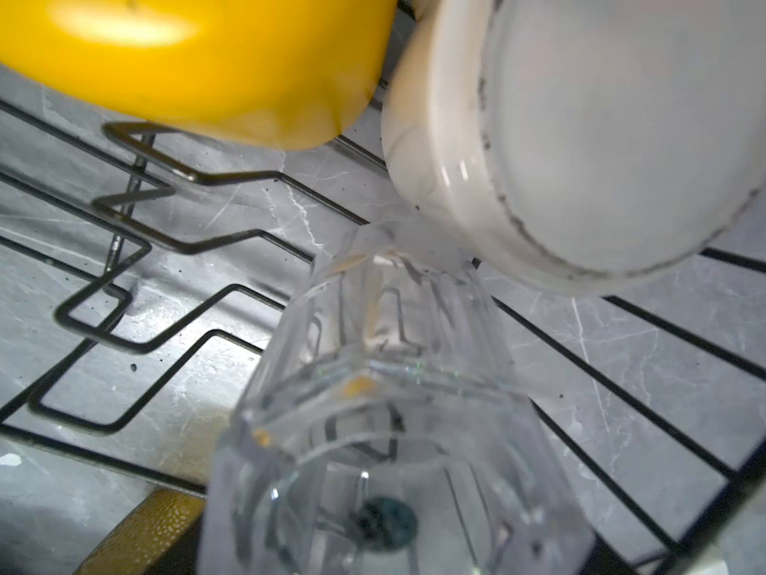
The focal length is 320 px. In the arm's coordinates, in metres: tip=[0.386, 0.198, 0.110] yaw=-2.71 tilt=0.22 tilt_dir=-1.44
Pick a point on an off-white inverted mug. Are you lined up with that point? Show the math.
Off-white inverted mug: pixel (603, 139)
Where the gripper would land: (372, 327)
Error right in the picture ≈ 0.039 m
Error up in the picture ≈ 0.080 m
Picture right, in the arm's axes = (cos(yaw), sin(yaw)) = (cos(-2.71), sin(-2.71)) = (-0.908, -0.418)
Picture up, in the arm's axes = (-sin(yaw), cos(yaw)) = (0.418, -0.908)
Move = error right · picture right + error up · picture up = 0.039 · (-0.908, -0.418) + 0.080 · (0.418, -0.908) = (-0.002, -0.089) m
Target = tip + move = (0.386, 0.198) + (-0.002, -0.089) = (0.384, 0.109) m
Length of the move = √((-0.002)² + (-0.089)²) = 0.089 m
Lined up (within 0.02 m)? 0.089 ≥ 0.02, so no
